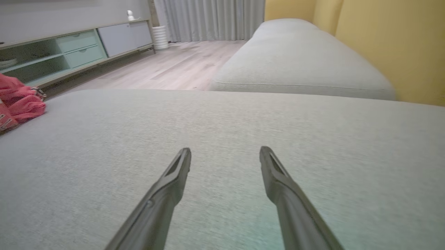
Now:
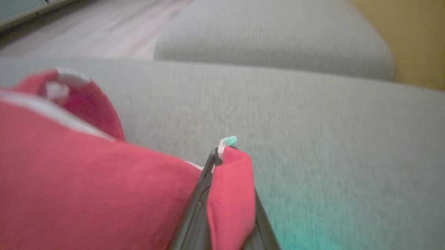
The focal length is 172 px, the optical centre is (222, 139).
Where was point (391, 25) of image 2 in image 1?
[390, 65]
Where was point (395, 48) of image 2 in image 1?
[395, 81]
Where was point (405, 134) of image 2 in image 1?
[392, 121]
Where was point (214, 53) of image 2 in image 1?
[254, 88]
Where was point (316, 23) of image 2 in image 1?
[329, 66]
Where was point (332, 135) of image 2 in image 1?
[344, 120]
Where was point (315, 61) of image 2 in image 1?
[330, 91]
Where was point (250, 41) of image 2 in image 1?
[280, 80]
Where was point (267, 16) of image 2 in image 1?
[290, 63]
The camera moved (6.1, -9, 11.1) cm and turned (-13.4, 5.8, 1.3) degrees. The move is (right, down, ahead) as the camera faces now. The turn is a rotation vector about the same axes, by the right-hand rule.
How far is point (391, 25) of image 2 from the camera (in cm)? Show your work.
In image 1: (390, 65)
Lens distortion: too large to triangulate
Depth ≈ 42.0 cm
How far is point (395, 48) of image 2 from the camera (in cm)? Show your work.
In image 1: (395, 81)
Lens distortion: too large to triangulate
Depth ≈ 40.2 cm
